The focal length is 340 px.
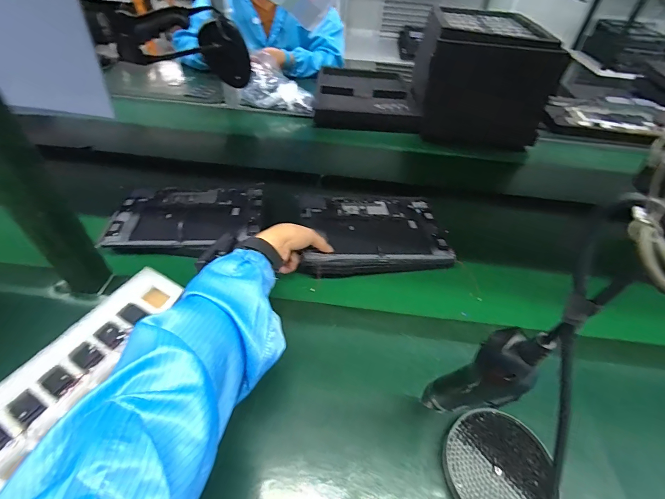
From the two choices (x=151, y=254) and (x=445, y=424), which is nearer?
(x=445, y=424)

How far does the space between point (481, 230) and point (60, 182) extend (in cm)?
70.7

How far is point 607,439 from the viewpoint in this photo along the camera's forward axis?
0.400 m

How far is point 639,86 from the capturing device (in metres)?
1.582

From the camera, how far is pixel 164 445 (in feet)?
0.714

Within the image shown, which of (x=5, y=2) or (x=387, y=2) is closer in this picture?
(x=5, y=2)

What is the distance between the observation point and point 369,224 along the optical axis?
1.990ft

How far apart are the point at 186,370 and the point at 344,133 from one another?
0.893 metres

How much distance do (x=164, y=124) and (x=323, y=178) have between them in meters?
0.528

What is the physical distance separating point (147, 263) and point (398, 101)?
0.872m

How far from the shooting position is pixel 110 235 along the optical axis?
0.557 meters

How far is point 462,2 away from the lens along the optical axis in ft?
7.099

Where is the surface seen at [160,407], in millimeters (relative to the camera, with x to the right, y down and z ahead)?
(-118, 108, 230)

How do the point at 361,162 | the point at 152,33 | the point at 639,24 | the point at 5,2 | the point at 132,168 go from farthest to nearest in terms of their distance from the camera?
the point at 639,24, the point at 361,162, the point at 132,168, the point at 152,33, the point at 5,2

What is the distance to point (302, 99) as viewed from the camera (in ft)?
3.167

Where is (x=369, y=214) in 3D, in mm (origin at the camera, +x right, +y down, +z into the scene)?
(69, -66, 620)

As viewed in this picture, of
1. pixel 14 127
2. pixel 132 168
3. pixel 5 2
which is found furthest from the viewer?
pixel 132 168

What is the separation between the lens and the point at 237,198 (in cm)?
63.8

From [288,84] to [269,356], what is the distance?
87.0 cm

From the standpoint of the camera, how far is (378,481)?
1.170 ft

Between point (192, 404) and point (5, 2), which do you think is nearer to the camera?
point (192, 404)

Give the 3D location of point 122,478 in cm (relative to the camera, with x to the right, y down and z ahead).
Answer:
(-11.4, 12.4, 18.3)

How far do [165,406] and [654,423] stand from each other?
0.551 metres
